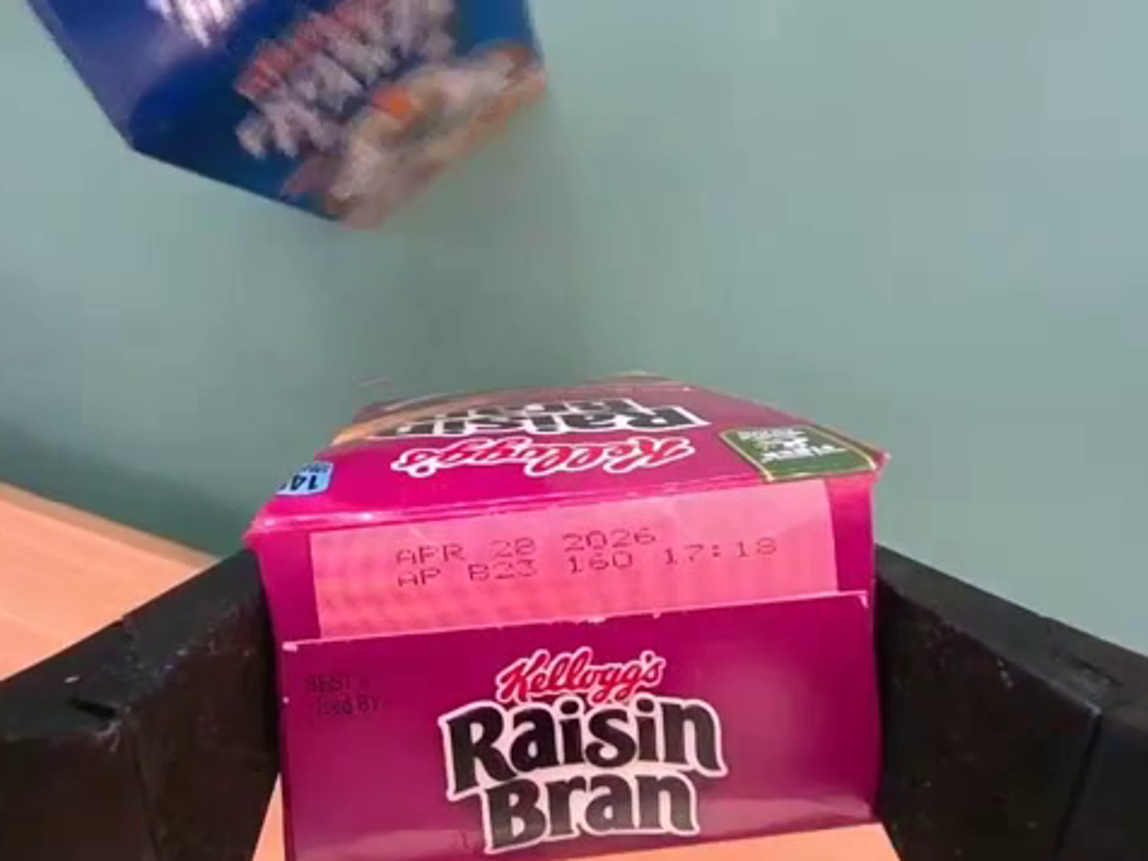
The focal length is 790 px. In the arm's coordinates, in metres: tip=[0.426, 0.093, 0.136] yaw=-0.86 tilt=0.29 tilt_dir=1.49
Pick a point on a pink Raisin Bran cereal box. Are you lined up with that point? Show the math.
Pink Raisin Bran cereal box: at (567, 652)
Going straight down, the gripper lands at: (581, 570)
Offset right in the picture ~ 0.002 m
Offset up in the picture ~ -0.001 m
Picture right, in the arm's axes = (cos(yaw), sin(yaw)) = (cos(-0.86), sin(-0.86)) = (0.652, -0.758)
Picture up, in the arm's axes = (-sin(yaw), cos(yaw)) = (0.758, 0.652)
Move = offset right * picture right + offset up * picture up = 0.002 * (0.652, -0.758) + (-0.001) * (0.758, 0.652) = (0.001, -0.002) m
Goal = tip + move = (0.426, 0.093) + (0.001, -0.002) = (0.427, 0.091) m
Length of the move = sqrt(0.001**2 + (-0.002)**2) = 0.002 m
Lined up (within 0.02 m)? 0.002 < 0.02, so yes
